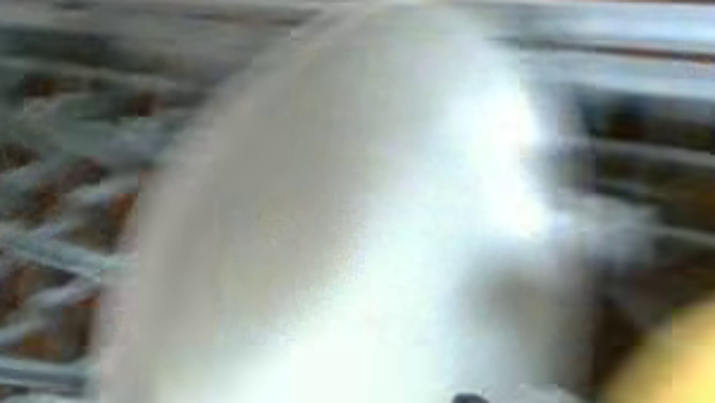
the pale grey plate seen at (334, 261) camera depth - 9 inches
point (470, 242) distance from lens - 10 inches
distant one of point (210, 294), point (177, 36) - point (177, 36)
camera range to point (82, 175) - 15 inches
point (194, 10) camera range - 12 inches
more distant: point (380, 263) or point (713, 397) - point (380, 263)
